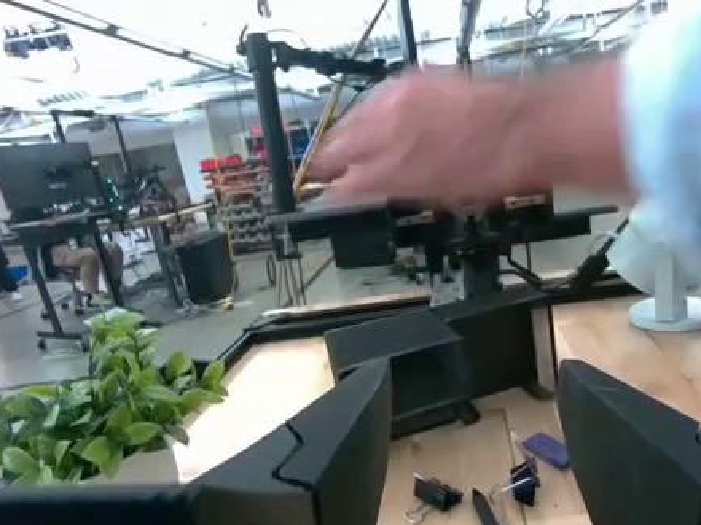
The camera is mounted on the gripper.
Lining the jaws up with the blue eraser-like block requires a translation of 8.4 cm to the right and 21.4 cm down.
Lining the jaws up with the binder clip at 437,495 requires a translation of 0.5 cm to the left and 22.0 cm down.
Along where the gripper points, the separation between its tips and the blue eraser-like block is 26.5 cm.
